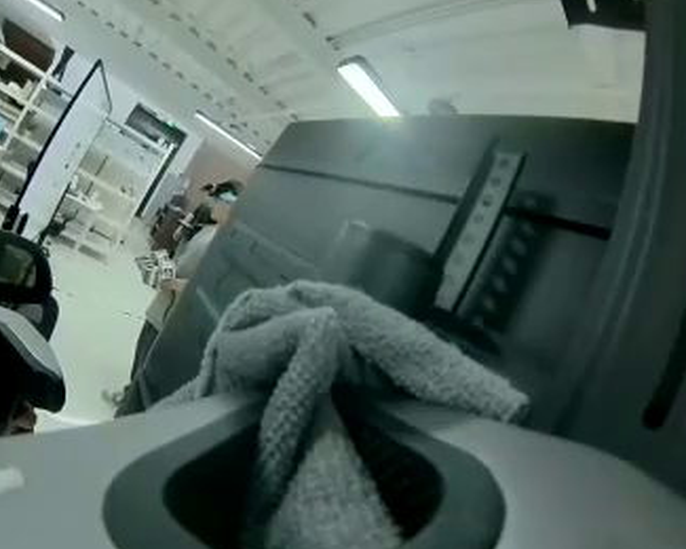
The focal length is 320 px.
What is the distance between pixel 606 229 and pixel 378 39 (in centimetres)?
205.5

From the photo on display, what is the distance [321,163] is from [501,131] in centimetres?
24.4

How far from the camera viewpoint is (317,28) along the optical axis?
1.769 m

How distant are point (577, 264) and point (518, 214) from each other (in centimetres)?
6.0

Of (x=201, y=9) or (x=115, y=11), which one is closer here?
(x=201, y=9)

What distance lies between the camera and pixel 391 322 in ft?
0.342

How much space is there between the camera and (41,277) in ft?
2.055

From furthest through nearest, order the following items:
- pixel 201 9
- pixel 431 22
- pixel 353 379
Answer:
pixel 201 9 > pixel 431 22 > pixel 353 379

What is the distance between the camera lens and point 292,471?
0.084 meters

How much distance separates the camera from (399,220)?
0.293 m

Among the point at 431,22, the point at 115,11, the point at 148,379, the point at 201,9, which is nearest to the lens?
the point at 148,379

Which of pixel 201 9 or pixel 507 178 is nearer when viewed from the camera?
pixel 507 178

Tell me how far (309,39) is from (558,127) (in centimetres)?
219.2

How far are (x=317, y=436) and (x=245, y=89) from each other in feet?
12.224

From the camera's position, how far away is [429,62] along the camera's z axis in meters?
1.651

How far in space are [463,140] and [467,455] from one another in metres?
0.303

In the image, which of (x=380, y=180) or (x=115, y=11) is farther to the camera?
(x=115, y=11)

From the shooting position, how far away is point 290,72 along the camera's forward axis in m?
2.478

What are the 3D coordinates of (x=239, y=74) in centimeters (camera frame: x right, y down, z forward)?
(-110.5, -213.4, 287.1)

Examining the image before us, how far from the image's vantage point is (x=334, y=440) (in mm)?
89

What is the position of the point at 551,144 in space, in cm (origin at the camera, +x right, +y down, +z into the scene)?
(18.3, -10.5, 23.4)

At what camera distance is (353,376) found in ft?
0.344

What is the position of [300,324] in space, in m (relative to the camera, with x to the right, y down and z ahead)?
(-0.013, 0.016, 0.100)
